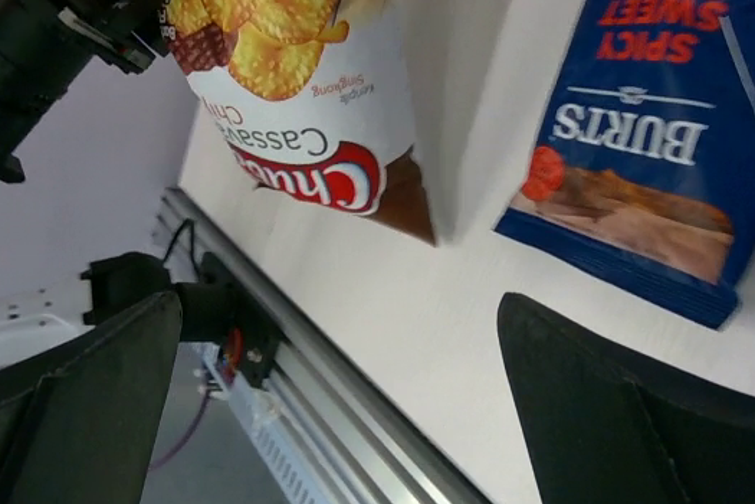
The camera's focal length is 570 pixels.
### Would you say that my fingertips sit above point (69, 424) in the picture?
yes

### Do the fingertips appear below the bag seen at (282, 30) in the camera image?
yes

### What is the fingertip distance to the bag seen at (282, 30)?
7.6 inches

